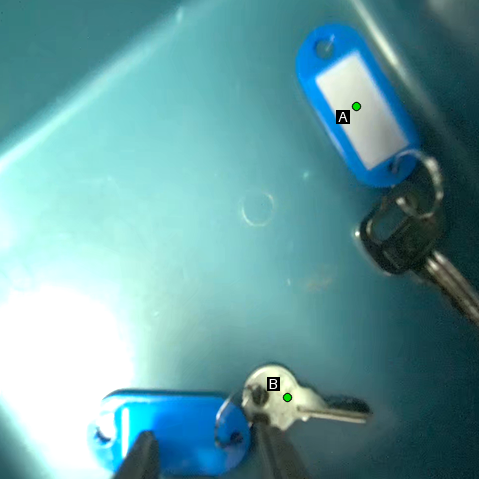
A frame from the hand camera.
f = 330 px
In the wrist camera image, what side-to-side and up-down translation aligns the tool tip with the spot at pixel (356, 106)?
1.7 inches right and 3.2 inches up.

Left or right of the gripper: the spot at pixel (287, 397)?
The spot at pixel (287, 397)? right.

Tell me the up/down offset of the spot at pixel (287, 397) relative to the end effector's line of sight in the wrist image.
Jog 0.4 inches up.

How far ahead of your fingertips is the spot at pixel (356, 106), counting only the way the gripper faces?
1.8 inches ahead.

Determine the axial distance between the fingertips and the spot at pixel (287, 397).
The spot at pixel (287, 397): 0.4 inches.

